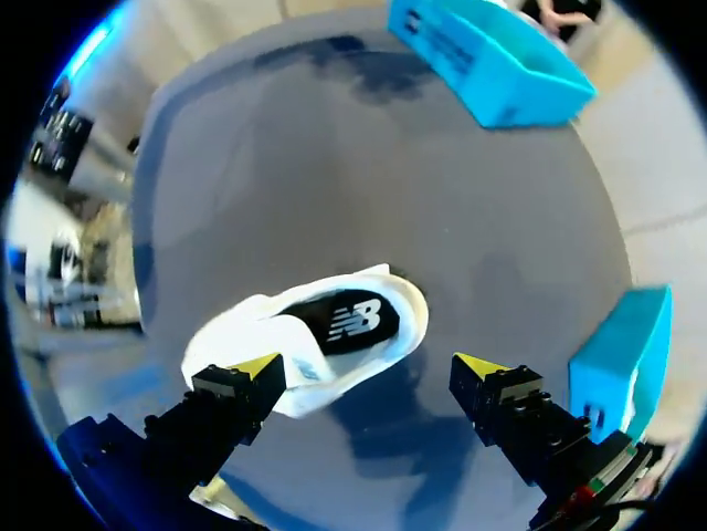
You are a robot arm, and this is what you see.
Pixel (x=203, y=235) lies at roughly 26.3 cm from the camera.
The distance between the lens and the dark insole near (x=351, y=321) is 22.0 cm.
From the viewpoint of this photo, pixel (x=228, y=225) is 26.5 cm away.
The segment joining pixel (x=345, y=386) and the dark insole near (x=351, y=321) has a length of 6.8 cm.
From the viewpoint of this photo, pixel (x=230, y=253) is 26.2 cm away.
